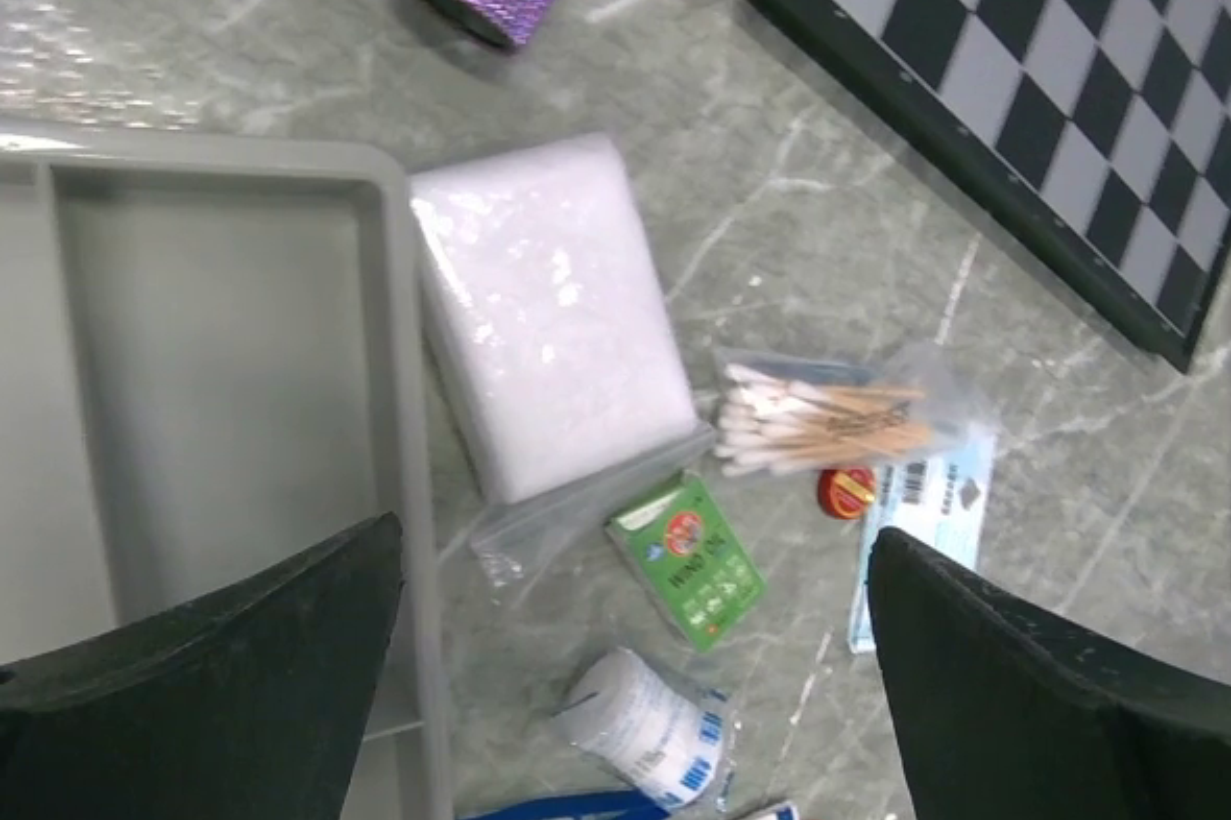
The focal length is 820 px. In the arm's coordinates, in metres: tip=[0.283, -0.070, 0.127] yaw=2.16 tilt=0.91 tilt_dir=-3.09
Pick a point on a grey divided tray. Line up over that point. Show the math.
Grey divided tray: at (211, 362)
Spot straight below the gripper: (436, 455)
Offset right in the picture ≈ -0.058 m
Offset up in the picture ≈ 0.029 m
Picture right, in the arm's axes = (cos(yaw), sin(yaw)) = (cos(2.16), sin(2.16)) = (-0.556, 0.831)
Picture up, in the arm's axes = (-sin(yaw), cos(yaw)) = (-0.831, -0.556)
Move = offset right × picture right + offset up × picture up = -0.058 × (-0.556, 0.831) + 0.029 × (-0.831, -0.556) = (0.008, -0.064) m
Goal = tip + move = (0.283, -0.070) + (0.008, -0.064) = (0.291, -0.134) m
Length of the move = √(0.008² + (-0.064)²) = 0.064 m
Already lined up (within 0.02 m)? 0.064 ≥ 0.02, so no
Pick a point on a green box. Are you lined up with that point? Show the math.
Green box: at (674, 535)
Spot straight below the gripper: (436, 455)
Offset right in the picture ≈ 0.073 m
Offset up in the picture ≈ -0.029 m
Picture right, in the arm's axes = (cos(yaw), sin(yaw)) = (cos(2.16), sin(2.16)) = (-0.556, 0.831)
Picture up, in the arm's axes = (-sin(yaw), cos(yaw)) = (-0.831, -0.556)
Move = offset right × picture right + offset up × picture up = 0.073 × (-0.556, 0.831) + (-0.029) × (-0.831, -0.556) = (-0.016, 0.077) m
Goal = tip + move = (0.283, -0.070) + (-0.016, 0.077) = (0.267, 0.007) m
Length of the move = √((-0.016)² + 0.077²) = 0.079 m
Lined up (within 0.02 m)? 0.079 ≥ 0.02, so no
